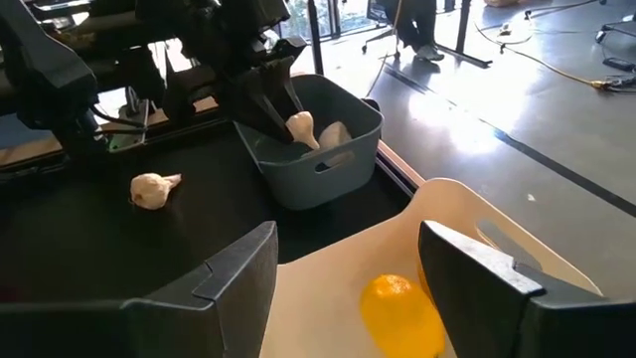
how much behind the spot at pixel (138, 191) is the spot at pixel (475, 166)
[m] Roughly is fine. 1.3 m
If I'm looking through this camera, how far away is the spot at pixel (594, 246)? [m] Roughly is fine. 1.3 m
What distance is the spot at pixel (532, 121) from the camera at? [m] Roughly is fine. 2.0 m
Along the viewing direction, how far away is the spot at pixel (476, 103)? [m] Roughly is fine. 2.2 m
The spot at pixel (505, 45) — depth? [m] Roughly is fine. 2.9 m
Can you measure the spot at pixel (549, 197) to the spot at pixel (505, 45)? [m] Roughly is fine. 2.1 m
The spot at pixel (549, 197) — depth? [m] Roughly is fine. 1.5 m
